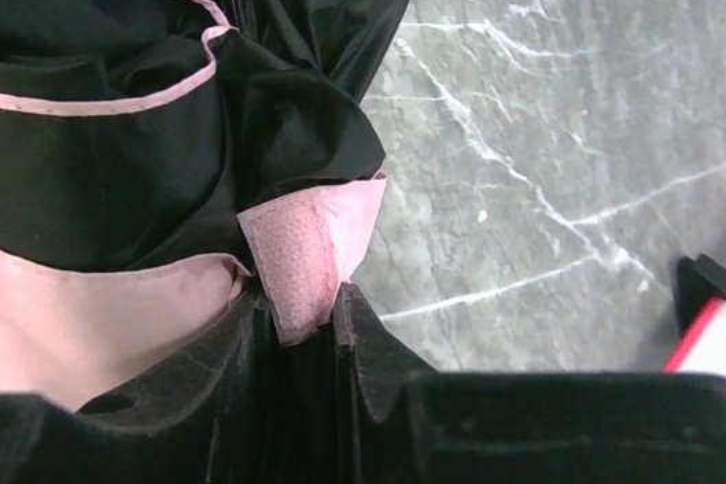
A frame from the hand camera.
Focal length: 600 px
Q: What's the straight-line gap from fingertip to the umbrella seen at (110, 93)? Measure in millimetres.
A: 80
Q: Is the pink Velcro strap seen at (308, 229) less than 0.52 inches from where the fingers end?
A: No.
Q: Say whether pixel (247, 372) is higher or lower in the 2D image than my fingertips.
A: Lower.
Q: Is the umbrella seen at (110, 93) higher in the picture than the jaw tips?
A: Yes.
